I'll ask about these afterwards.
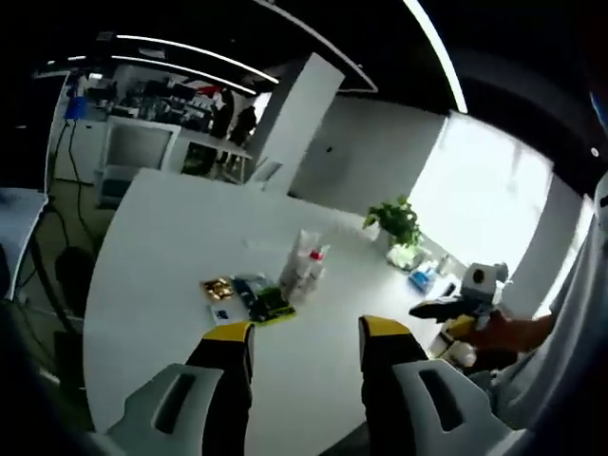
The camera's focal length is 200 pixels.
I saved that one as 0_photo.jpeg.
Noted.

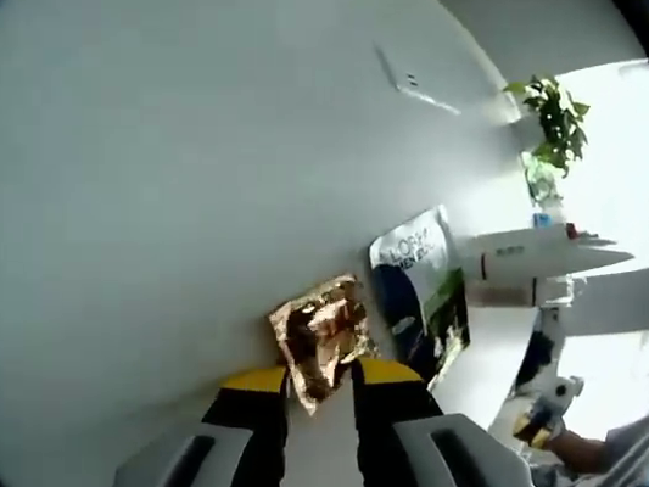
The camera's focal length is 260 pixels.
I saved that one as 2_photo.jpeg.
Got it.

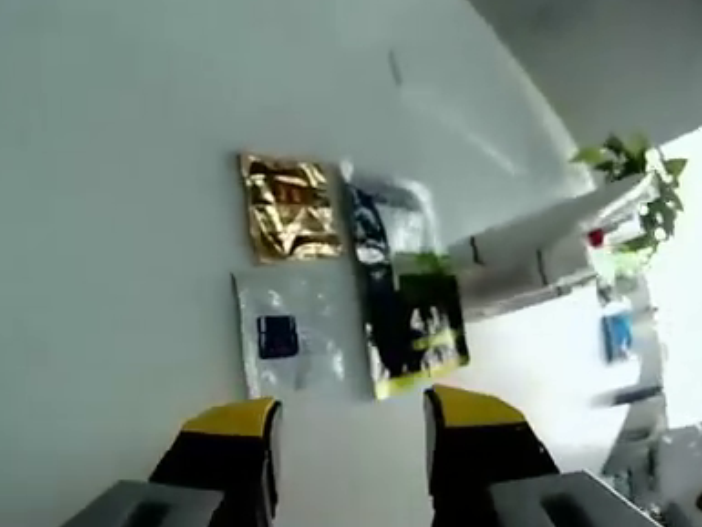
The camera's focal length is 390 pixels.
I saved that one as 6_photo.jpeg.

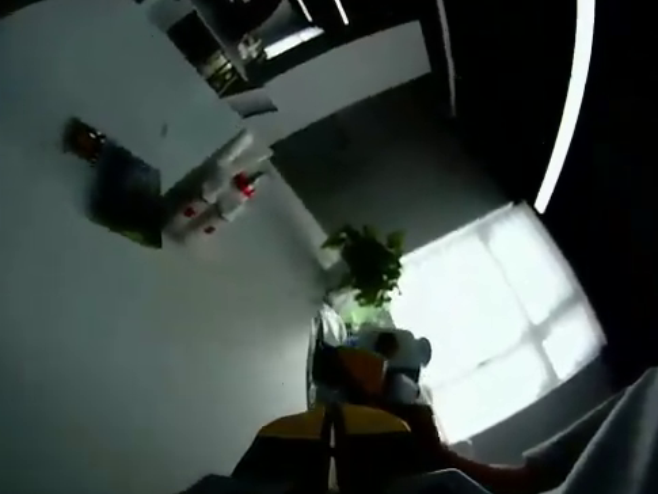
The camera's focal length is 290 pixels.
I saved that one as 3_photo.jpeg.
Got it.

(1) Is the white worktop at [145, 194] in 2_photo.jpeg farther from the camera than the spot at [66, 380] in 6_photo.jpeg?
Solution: no
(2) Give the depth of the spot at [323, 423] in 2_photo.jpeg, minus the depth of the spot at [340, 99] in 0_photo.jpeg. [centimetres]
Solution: -331.4 centimetres
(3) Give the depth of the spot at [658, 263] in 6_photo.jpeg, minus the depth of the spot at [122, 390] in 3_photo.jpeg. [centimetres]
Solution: 170.2 centimetres
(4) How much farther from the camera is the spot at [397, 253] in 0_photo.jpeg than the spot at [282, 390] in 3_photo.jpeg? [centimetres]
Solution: 71.6 centimetres
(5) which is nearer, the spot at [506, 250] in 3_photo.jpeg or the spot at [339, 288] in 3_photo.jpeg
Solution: the spot at [339, 288] in 3_photo.jpeg
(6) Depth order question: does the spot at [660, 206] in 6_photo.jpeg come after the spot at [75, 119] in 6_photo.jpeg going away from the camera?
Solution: yes
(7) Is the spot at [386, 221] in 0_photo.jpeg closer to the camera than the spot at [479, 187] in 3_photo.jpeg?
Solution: yes
